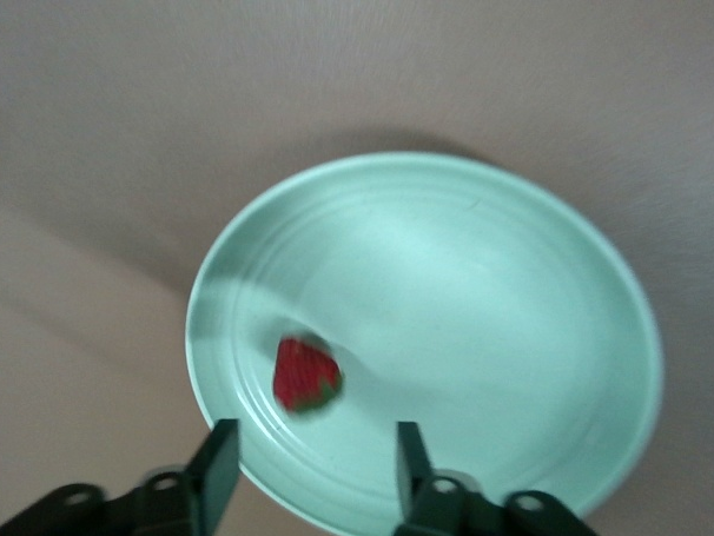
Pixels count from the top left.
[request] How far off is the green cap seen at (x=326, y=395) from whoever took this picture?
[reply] 21.3 centimeters
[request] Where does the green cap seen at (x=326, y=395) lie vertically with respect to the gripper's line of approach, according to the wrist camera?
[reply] Up by 0.8 centimeters
